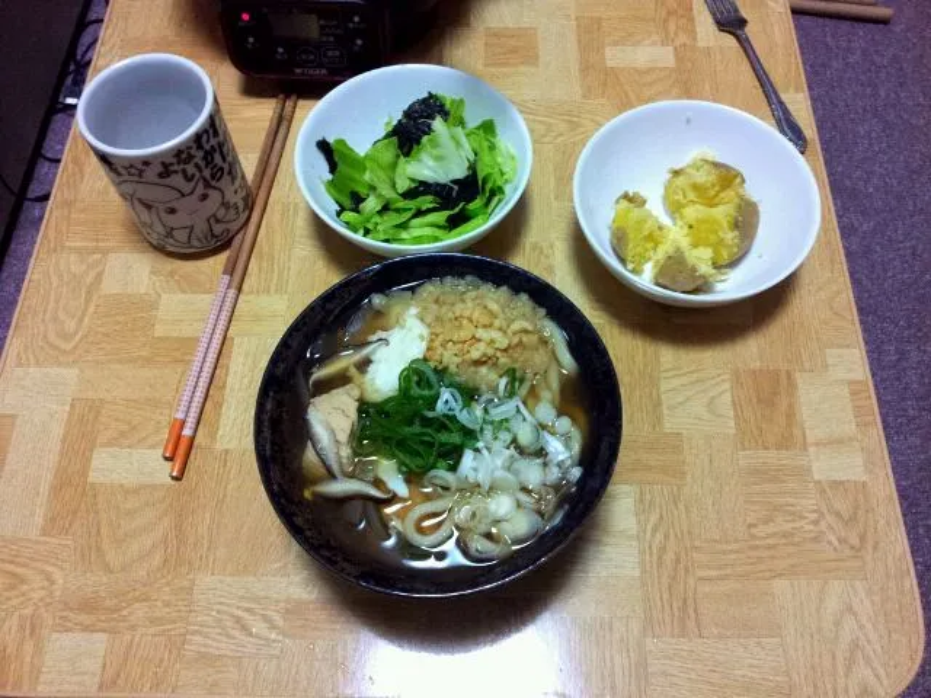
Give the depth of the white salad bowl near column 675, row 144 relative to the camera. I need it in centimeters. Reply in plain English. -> The white salad bowl near column 675, row 144 lies at roughly 64.2cm from the camera.
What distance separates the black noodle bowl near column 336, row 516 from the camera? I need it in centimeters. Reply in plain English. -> The depth of the black noodle bowl near column 336, row 516 is 53.8cm.
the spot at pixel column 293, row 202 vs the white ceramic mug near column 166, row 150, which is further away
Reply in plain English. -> Of the spot at pixel column 293, row 202 and the white ceramic mug near column 166, row 150, the one farther from the camera is the spot at pixel column 293, row 202.
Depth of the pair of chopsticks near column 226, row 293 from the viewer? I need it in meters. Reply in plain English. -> From where the picture was taken, the pair of chopsticks near column 226, row 293 is about 0.610m away.
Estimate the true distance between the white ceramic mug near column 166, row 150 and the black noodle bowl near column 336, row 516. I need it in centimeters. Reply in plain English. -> The segment joining the white ceramic mug near column 166, row 150 and the black noodle bowl near column 336, row 516 has a length of 19.2cm.
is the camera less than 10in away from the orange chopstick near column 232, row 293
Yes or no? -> no
